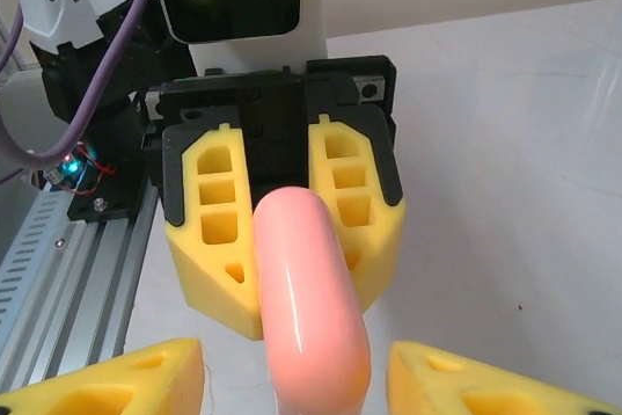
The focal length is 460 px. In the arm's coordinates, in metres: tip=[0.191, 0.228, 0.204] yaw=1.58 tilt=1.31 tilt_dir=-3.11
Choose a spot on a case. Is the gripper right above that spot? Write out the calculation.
Case: at (309, 313)
Spot straight below the gripper: (294, 361)
Gap right in the picture: about 0.004 m
Gap up in the picture: about 0.005 m
Picture right, in the arm's axes = (cos(yaw), sin(yaw)) = (cos(1.58), sin(1.58)) = (-0.009, 1.000)
Picture up, in the arm's axes = (-sin(yaw), cos(yaw)) = (-1.000, -0.009)
Move = gap right * picture right + gap up * picture up = 0.004 * (-0.009, 1.000) + 0.005 * (-1.000, -0.009) = (-0.005, 0.004) m
Target = tip + move = (0.191, 0.228) + (-0.005, 0.004) = (0.186, 0.232) m
Length of the move = sqrt((-0.005)^2 + 0.004^2) = 0.006 m
Lined up (within 0.02 m)? 0.006 < 0.02, so yes
